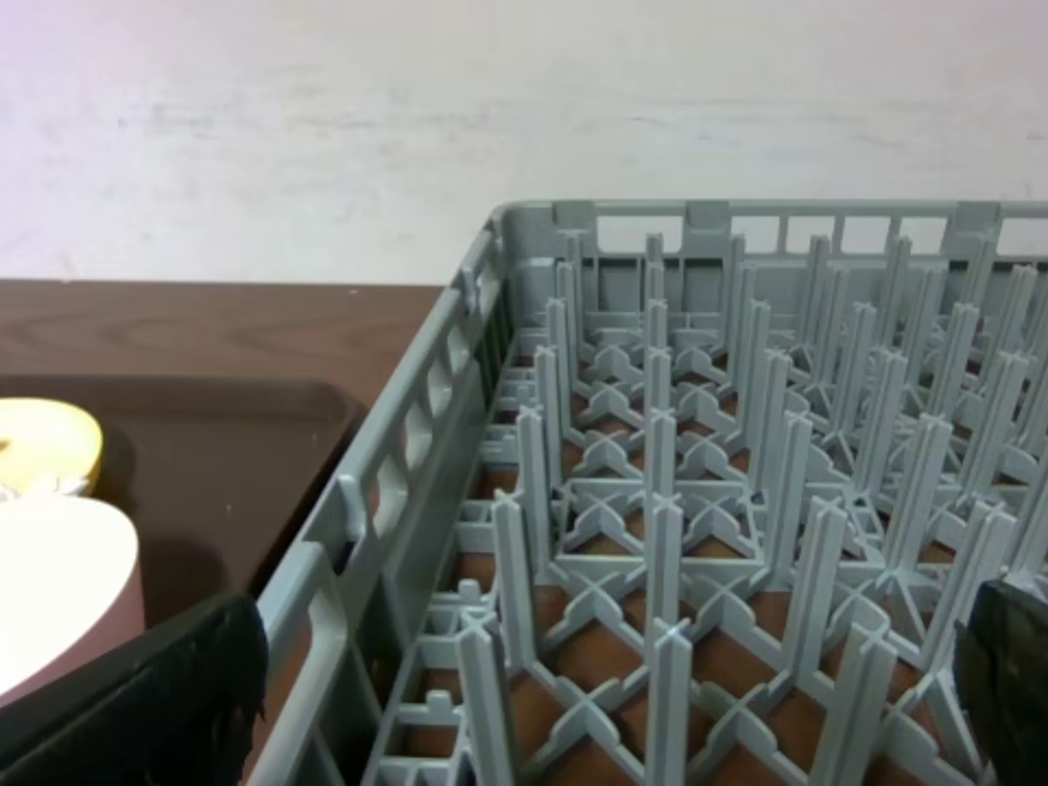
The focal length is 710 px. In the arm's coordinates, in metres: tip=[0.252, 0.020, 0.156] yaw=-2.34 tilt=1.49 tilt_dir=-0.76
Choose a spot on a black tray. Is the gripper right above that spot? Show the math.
Black tray: at (221, 446)
Where the gripper would land: below the picture
Error right in the picture ≈ -0.230 m
Error up in the picture ≈ 0.275 m
Picture right, in the arm's axes = (cos(yaw), sin(yaw)) = (cos(-2.34), sin(-2.34)) = (-0.696, -0.718)
Picture up, in the arm's axes = (-sin(yaw), cos(yaw)) = (0.718, -0.696)
Move = error right * picture right + error up * picture up = -0.230 * (-0.696, -0.718) + 0.275 * (0.718, -0.696) = (0.358, -0.026) m
Goal = tip + move = (0.252, 0.020) + (0.358, -0.026) = (0.610, -0.006) m
Length of the move = sqrt(0.358^2 + (-0.026)^2) = 0.359 m
Lined up (within 0.02 m)? 0.359 >= 0.02, so no
